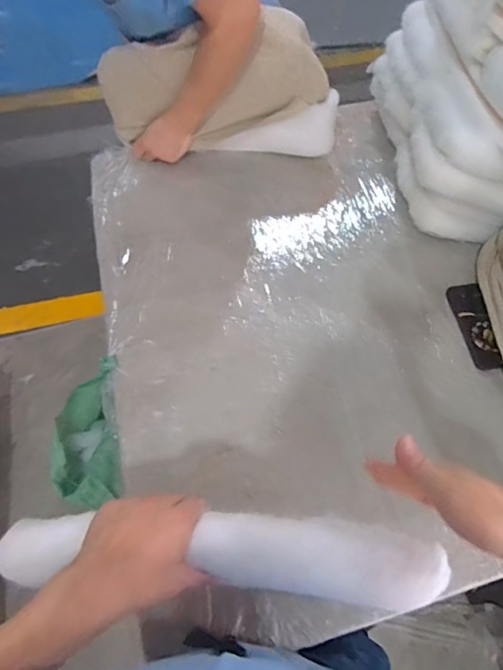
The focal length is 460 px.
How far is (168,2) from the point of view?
0.751m

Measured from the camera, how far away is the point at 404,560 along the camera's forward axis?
1.421 feet

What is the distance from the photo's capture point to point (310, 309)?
81.6 centimetres

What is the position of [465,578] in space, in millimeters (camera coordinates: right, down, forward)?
(297, 337, 618)

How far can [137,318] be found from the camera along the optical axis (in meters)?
0.819

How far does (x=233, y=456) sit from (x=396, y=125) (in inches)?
29.02

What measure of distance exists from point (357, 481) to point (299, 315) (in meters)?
0.297

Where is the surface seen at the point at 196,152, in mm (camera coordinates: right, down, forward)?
(-115, -391, 993)

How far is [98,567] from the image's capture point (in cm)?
39.9

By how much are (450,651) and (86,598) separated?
1.173m

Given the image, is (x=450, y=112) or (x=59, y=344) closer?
(x=450, y=112)

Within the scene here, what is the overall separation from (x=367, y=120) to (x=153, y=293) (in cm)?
63.5

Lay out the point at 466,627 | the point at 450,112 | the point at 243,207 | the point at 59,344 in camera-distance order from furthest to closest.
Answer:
the point at 59,344 > the point at 466,627 > the point at 243,207 > the point at 450,112

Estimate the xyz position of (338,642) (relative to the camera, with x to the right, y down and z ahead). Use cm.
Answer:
(11.2, 39.5, 58.3)

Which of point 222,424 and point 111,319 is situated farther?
point 111,319

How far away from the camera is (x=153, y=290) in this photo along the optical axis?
2.785 feet

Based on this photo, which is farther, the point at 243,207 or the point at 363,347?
the point at 243,207

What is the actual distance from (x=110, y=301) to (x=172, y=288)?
0.364 ft

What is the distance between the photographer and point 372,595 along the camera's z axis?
45.0cm

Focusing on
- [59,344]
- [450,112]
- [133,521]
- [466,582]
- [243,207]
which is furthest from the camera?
[59,344]

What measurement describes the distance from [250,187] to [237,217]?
7.5 cm

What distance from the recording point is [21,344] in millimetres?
1741

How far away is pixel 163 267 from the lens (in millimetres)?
877
